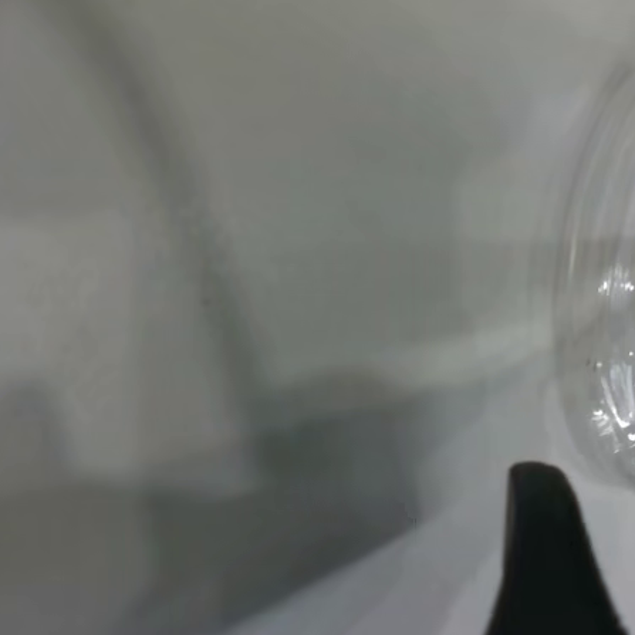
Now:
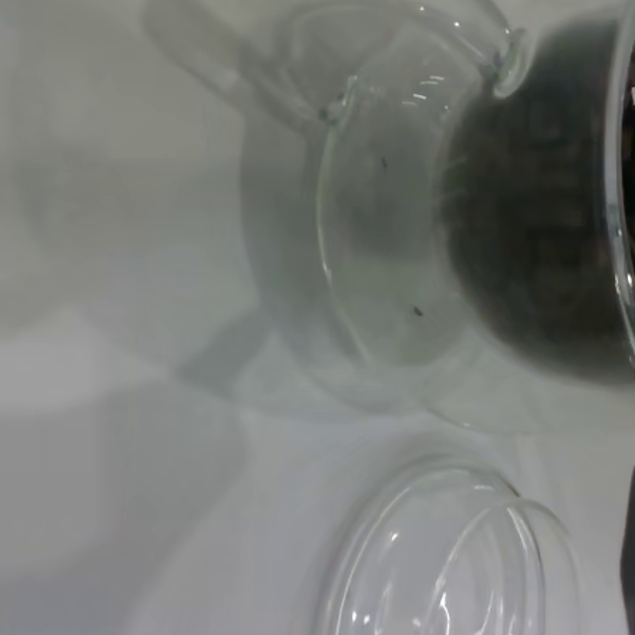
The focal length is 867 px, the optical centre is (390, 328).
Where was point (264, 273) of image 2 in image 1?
out of view
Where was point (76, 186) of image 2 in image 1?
out of view
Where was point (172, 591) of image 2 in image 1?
[416, 117]
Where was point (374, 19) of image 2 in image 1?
out of view
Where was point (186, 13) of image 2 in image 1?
out of view
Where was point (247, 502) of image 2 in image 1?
[498, 27]
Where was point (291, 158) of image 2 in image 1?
out of view
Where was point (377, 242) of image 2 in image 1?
out of view
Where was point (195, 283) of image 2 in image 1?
out of view
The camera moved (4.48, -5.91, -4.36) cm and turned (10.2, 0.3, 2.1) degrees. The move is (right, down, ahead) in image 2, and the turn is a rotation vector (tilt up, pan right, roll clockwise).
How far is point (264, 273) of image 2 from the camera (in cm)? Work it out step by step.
Match in image 1: out of view, so can't triangulate
Depth ≈ 18.7 cm
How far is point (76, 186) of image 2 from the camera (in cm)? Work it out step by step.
Match in image 1: out of view, so can't triangulate
Depth ≈ 15.5 cm
